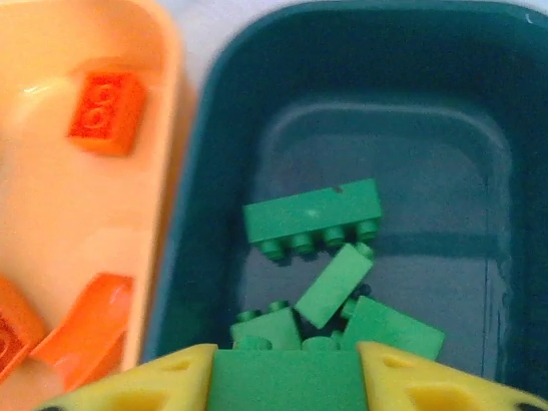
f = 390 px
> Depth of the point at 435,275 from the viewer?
Seen from the camera, the point at 435,275 lies at a depth of 0.198 m.
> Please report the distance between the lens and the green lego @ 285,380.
The estimated depth of the green lego @ 285,380 from the camera is 0.077 m.
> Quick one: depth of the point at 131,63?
The estimated depth of the point at 131,63 from the camera is 0.247 m.
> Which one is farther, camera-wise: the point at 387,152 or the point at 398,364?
Between the point at 387,152 and the point at 398,364, the more distant from the lens is the point at 387,152.
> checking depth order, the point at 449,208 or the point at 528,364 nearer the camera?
Of the point at 449,208 and the point at 528,364, nearest the camera position is the point at 528,364.
